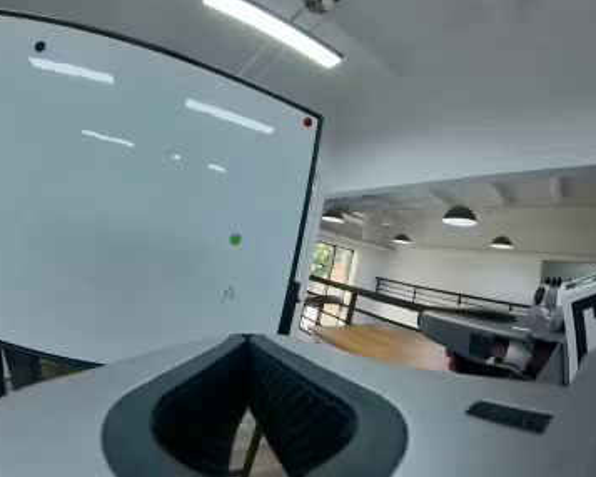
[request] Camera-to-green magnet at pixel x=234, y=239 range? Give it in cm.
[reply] 68 centimetres
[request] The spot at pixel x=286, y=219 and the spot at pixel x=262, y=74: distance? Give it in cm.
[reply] 290 centimetres
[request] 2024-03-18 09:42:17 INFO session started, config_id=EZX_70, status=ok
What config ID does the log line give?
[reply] EZX_70
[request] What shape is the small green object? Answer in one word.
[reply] Round
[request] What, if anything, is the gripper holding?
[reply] The gripper is not holding anything.
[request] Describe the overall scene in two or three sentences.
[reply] A large whiteboard with a few small coloured magnets and a short dark pen mark fills the left side of the view. To the right is a bright indoor space with white walls, dark railings, a wooden surface and hanging lamps. Part of some grey robotic-looking equipment is visible at the right edge.
